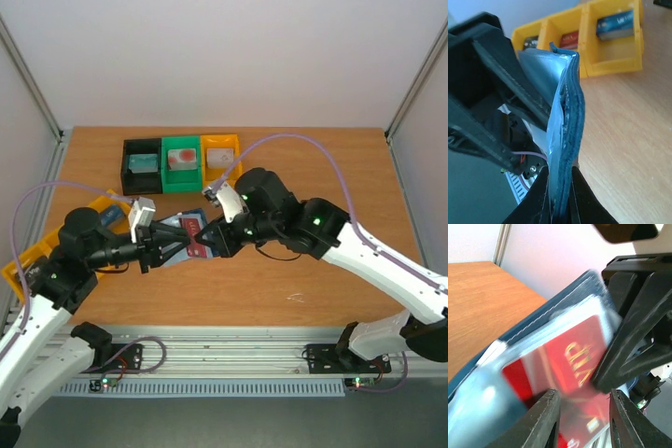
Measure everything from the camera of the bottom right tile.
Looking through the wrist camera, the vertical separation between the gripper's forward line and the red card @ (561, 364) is 1.9 centimetres up.
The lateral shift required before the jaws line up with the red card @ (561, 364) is 1.1 centimetres to the left.
